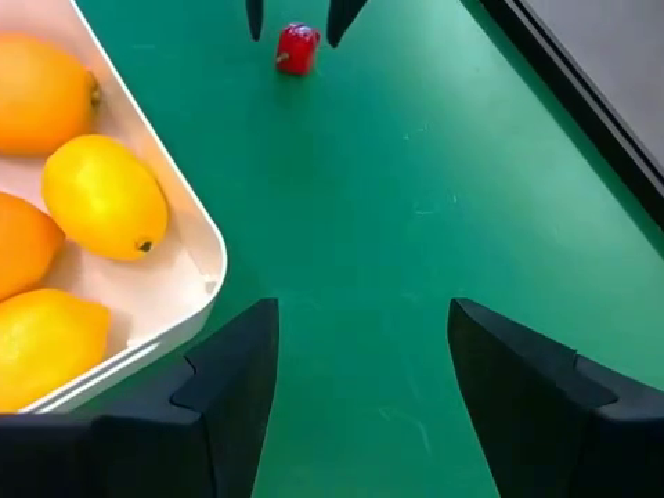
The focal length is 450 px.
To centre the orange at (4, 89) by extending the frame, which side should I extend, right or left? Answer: left
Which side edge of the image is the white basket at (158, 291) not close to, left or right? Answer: right
